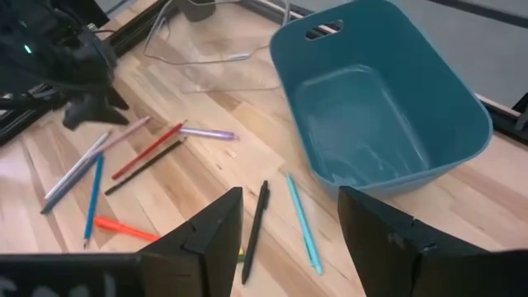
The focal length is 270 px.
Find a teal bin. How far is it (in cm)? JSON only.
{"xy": [379, 98], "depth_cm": 43.2}
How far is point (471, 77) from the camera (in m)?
1.358
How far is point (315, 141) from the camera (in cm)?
42.5
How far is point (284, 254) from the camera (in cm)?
35.9
